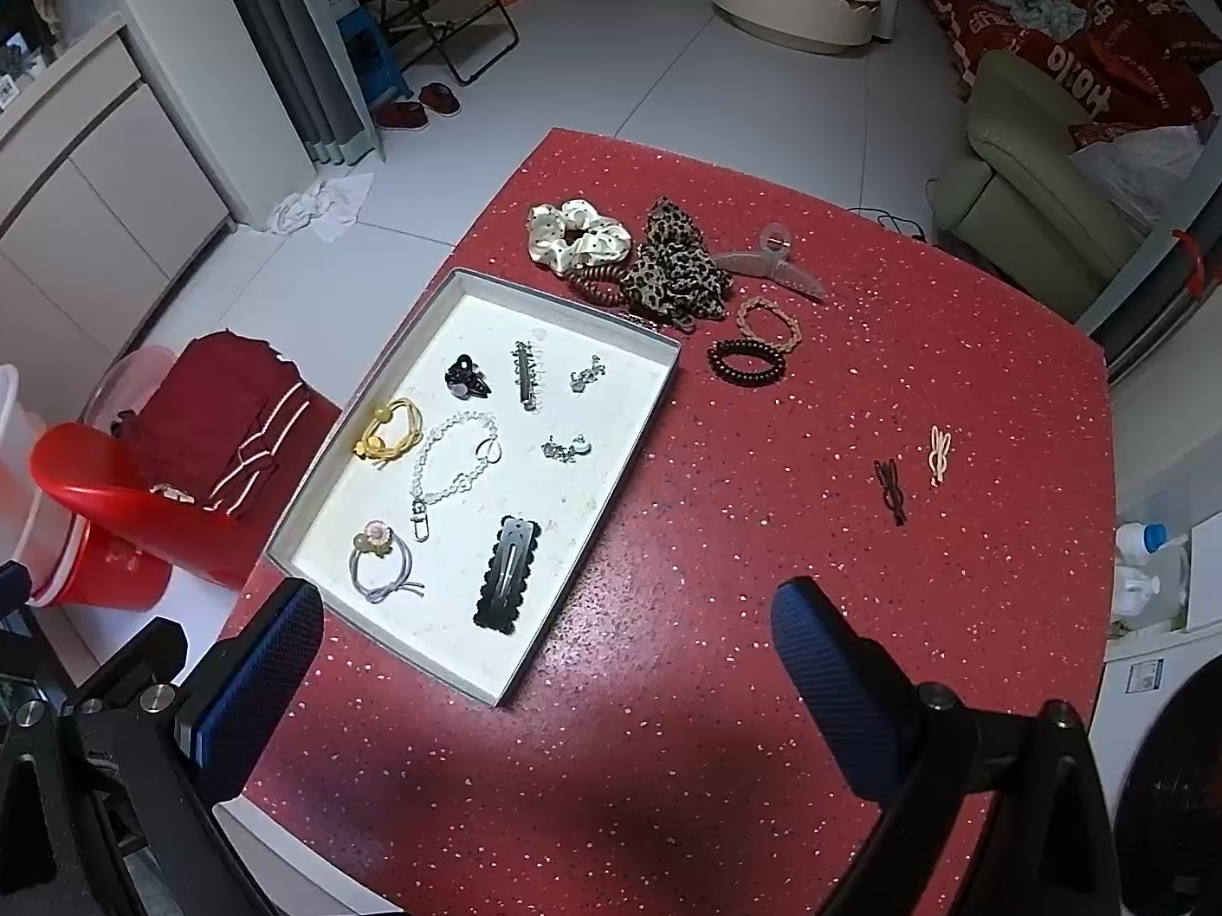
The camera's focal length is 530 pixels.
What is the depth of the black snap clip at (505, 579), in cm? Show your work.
Physical size ≈ 8.1 cm
Opposite edges: (491, 630), (524, 518)
Size in pixels = sqrt((524 - 491)^2 + (630 - 518)^2) = 117 px
Depth = focal length * physical size / size in pixels = 530 * 8.1 / 117 = 36.7 cm
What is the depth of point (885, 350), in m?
0.408
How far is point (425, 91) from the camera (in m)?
1.541
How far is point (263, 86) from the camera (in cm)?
113.0
